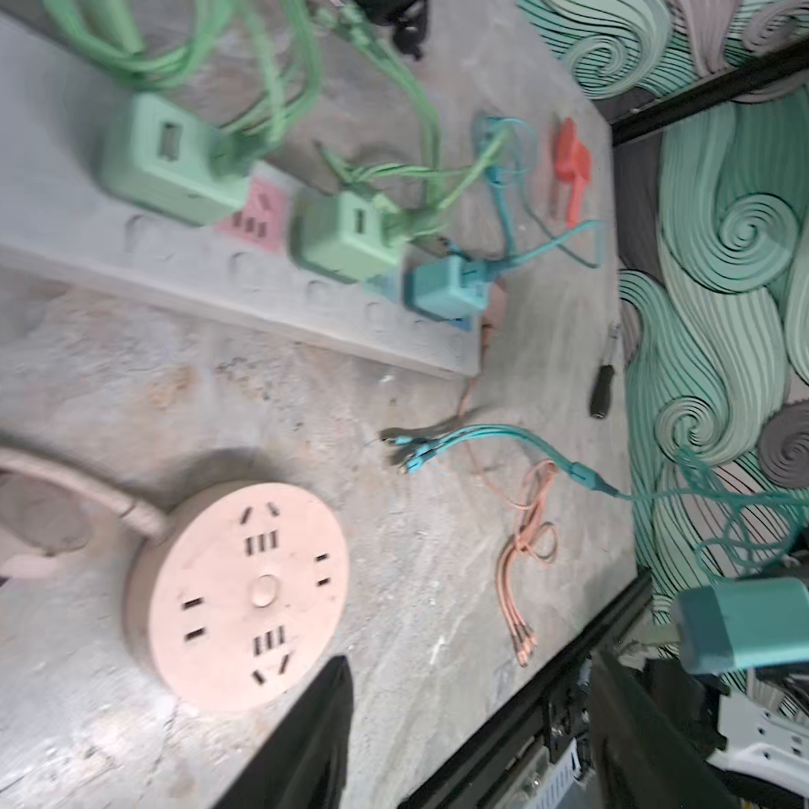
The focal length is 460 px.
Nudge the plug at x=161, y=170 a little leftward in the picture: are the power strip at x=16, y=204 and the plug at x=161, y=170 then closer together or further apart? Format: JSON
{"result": "closer together"}
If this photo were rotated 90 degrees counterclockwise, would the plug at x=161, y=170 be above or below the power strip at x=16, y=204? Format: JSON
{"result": "above"}
